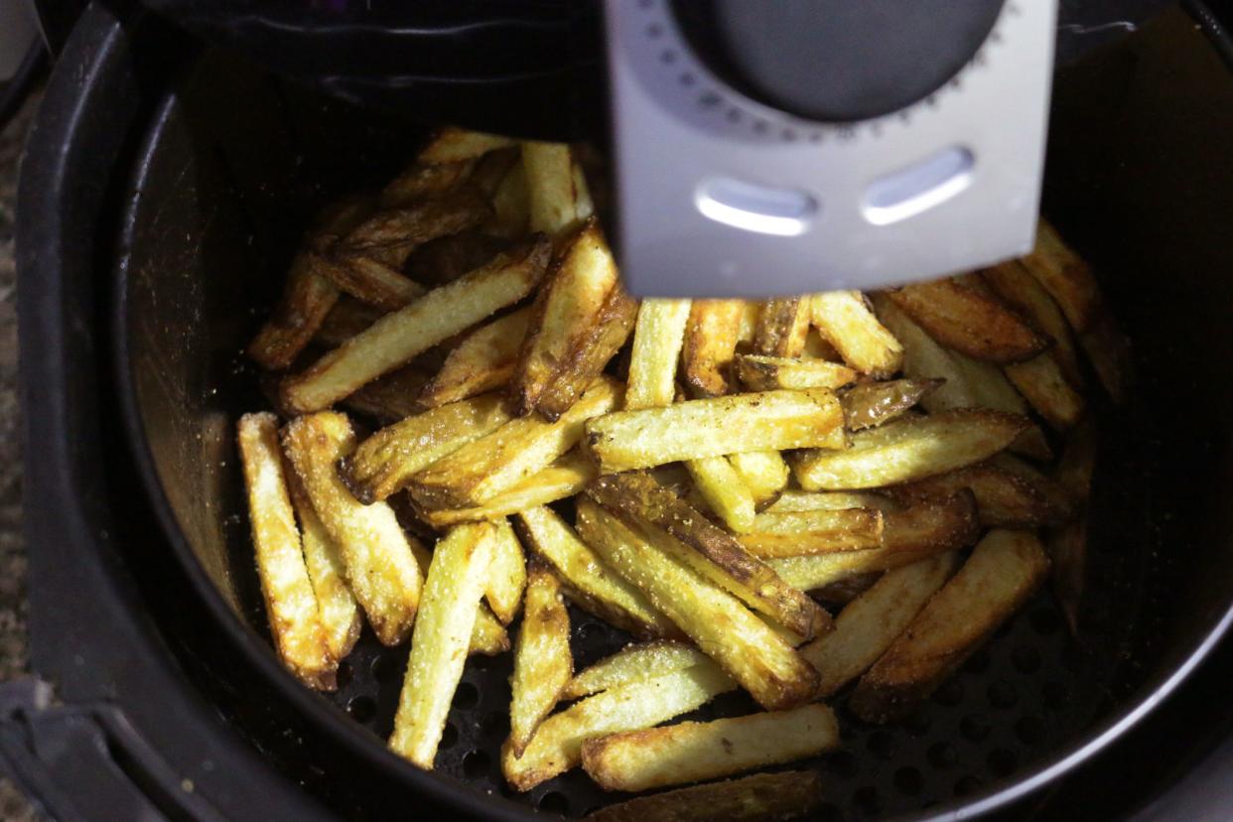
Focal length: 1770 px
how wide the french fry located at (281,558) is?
1.0 cm

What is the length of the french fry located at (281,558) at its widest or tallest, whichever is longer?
6.3 cm

